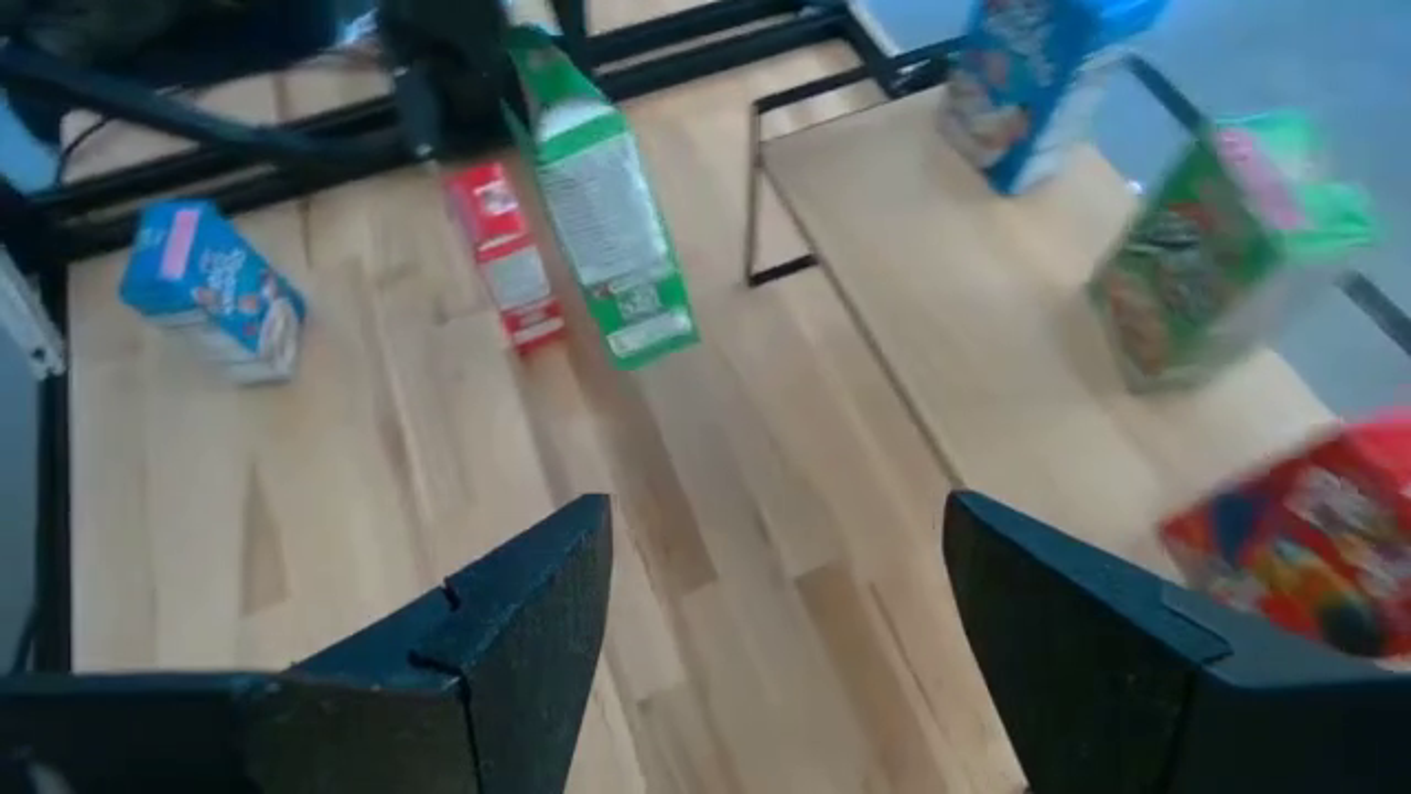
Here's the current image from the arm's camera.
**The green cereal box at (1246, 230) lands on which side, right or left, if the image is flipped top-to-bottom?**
right

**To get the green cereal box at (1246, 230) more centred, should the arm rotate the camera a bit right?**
yes

